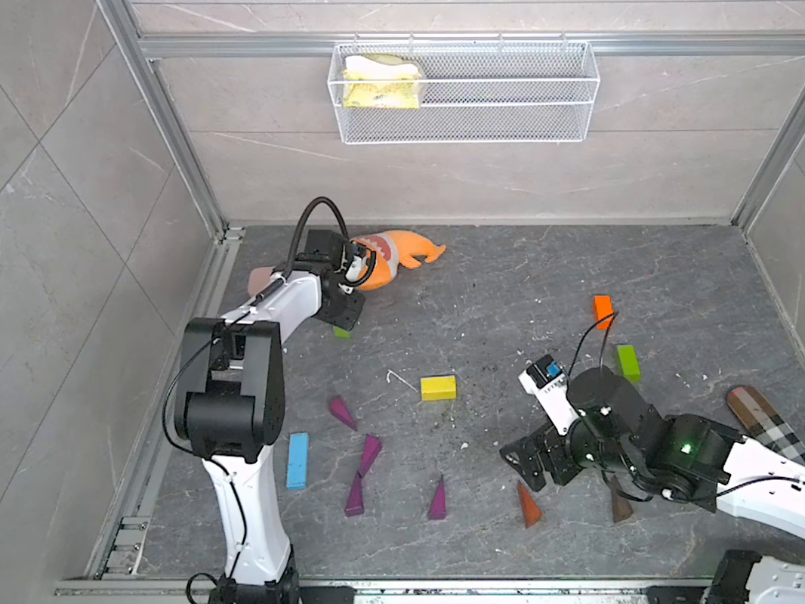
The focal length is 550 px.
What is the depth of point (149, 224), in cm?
101.1
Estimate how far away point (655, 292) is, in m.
1.112
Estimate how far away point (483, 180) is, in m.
1.174
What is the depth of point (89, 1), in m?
0.852
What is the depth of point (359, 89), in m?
0.882
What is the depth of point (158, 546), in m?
0.818
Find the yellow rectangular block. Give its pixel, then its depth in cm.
(445, 388), 95.1 cm
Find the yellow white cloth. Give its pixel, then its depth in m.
(371, 81), 0.884 m
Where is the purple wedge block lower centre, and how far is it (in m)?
(439, 505), 0.832 m
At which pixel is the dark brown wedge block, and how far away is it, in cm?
(622, 507), 82.0 cm
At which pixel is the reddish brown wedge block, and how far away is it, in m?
(532, 512), 0.824 m
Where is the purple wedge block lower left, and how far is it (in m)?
(355, 506), 0.827 m
